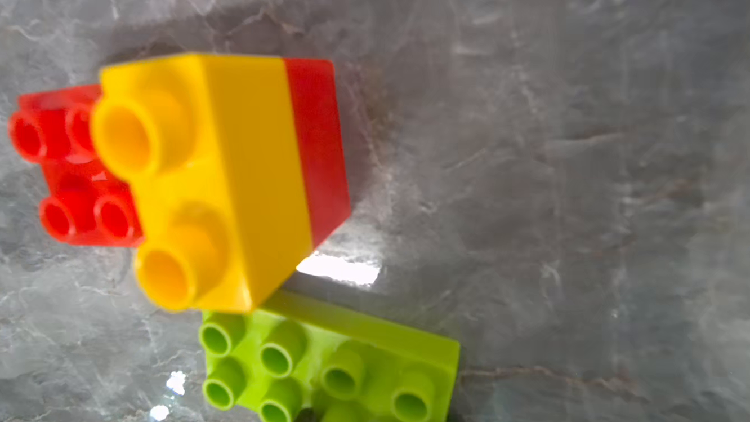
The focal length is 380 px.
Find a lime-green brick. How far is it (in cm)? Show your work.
Pixel: (302, 353)
Endpoints: (202, 344), (445, 413)
Size in the image = √((445 - 202)² + (413 - 344)²) = 253 px
Actual size ≈ 6.0 cm
Distance = focal length · actual size / size in the image = 380 · 6.0 / 253 = 9.0 cm
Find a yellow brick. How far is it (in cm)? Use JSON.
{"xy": [193, 125], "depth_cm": 4.5}
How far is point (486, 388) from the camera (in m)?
0.09
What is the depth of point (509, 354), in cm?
8.6
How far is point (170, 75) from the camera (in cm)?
4.4
